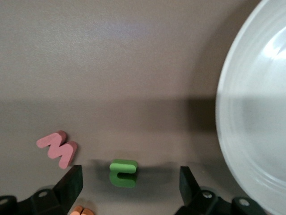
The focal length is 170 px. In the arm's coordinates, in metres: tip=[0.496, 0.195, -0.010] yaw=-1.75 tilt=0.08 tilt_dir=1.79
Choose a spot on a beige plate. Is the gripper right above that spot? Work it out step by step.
Beige plate: at (254, 112)
Going straight down, the gripper lands at: (132, 171)
Error right in the picture ≈ 0.102 m
Error up in the picture ≈ 0.058 m
Picture right, in the arm's axes = (cos(yaw), sin(yaw)) = (cos(-1.75), sin(-1.75)) = (-0.178, -0.984)
Picture up, in the arm's axes = (-sin(yaw), cos(yaw)) = (0.984, -0.178)
Move = error right · picture right + error up · picture up = 0.102 · (-0.178, -0.984) + 0.058 · (0.984, -0.178) = (0.039, -0.111) m
Target = tip + move = (0.496, 0.195) + (0.039, -0.111) = (0.535, 0.084) m
Length of the move = √(0.039² + (-0.111)²) = 0.118 m
Lined up (within 0.02 m)? 0.118 ≥ 0.02, so no
